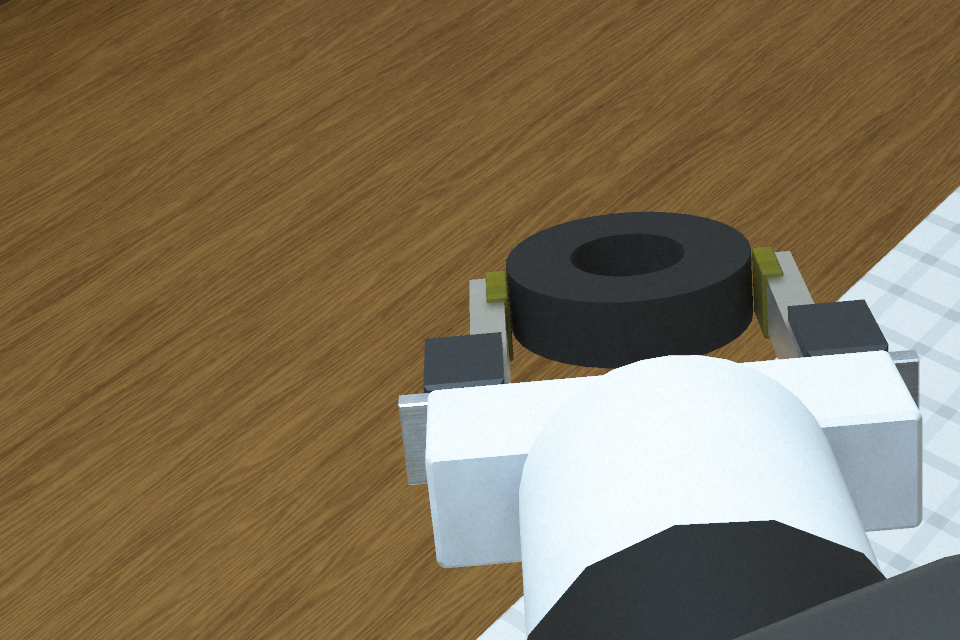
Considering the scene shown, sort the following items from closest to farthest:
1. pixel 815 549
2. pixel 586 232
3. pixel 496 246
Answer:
pixel 815 549, pixel 586 232, pixel 496 246

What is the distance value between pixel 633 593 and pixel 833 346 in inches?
5.91

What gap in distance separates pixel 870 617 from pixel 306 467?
163.4 centimetres

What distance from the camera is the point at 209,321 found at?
2057 mm

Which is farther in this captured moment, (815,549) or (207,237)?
(207,237)

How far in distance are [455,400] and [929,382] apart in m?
0.460

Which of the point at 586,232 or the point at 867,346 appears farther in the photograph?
the point at 586,232

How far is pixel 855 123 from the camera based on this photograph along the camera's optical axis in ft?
7.585

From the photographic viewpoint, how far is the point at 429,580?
1754 mm

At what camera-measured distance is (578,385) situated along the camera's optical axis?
422 mm

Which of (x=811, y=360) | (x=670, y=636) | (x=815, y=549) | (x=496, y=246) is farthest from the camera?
(x=496, y=246)

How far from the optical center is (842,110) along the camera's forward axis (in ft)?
7.661

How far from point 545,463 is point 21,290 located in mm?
1818

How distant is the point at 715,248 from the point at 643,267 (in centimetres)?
2.7

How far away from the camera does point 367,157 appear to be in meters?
2.289

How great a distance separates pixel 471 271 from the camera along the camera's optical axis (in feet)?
6.923

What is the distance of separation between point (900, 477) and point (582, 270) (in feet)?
0.475

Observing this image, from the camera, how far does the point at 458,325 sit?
2038 mm

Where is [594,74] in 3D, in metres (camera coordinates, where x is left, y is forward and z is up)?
(-0.151, 2.417, 0.324)

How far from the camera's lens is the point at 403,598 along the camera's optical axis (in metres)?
1.737

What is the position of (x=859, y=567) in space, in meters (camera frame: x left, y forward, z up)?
(-0.064, 0.310, -0.042)

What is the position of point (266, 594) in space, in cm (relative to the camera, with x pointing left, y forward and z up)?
(20.4, 174.7, -26.2)

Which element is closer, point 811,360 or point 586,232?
point 811,360
